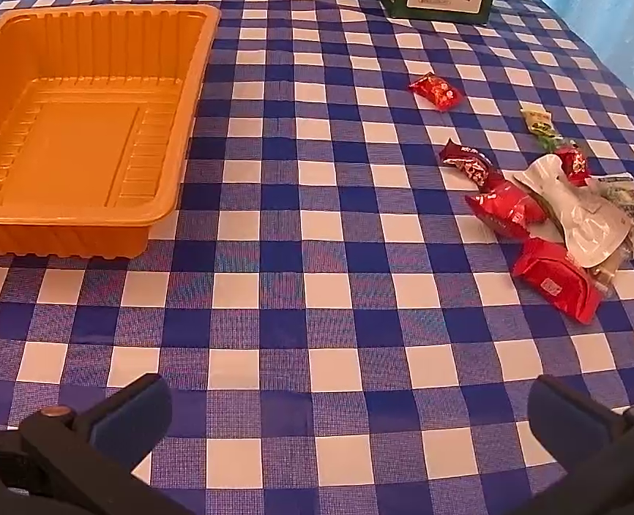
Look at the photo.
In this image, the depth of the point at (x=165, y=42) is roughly 46 centimeters.
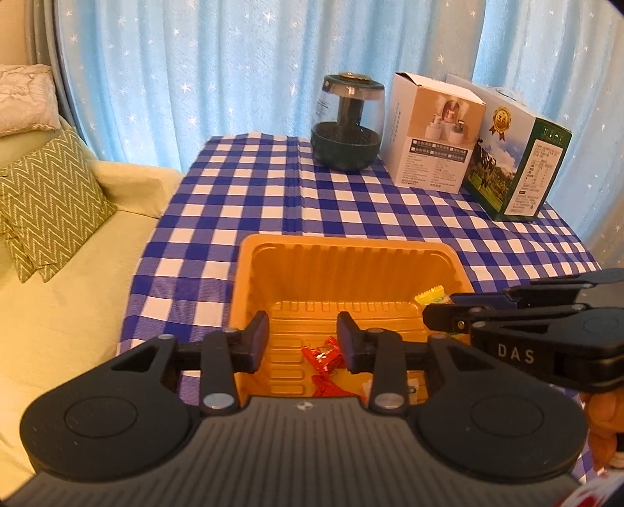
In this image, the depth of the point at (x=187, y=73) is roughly 69 centimeters.
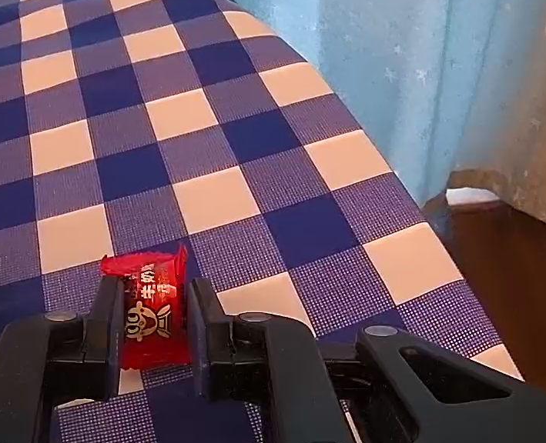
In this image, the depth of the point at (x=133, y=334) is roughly 13 centimeters.
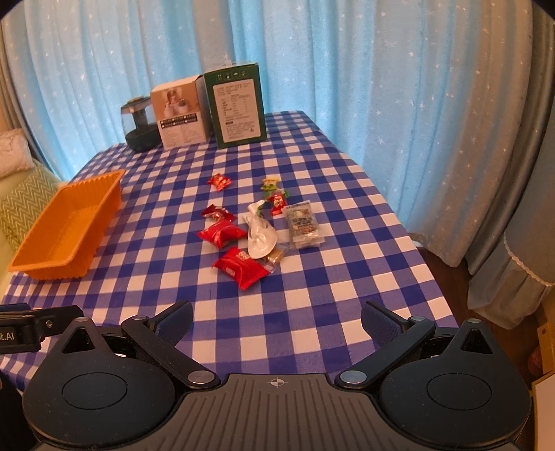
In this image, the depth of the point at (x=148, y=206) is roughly 48 centimeters.
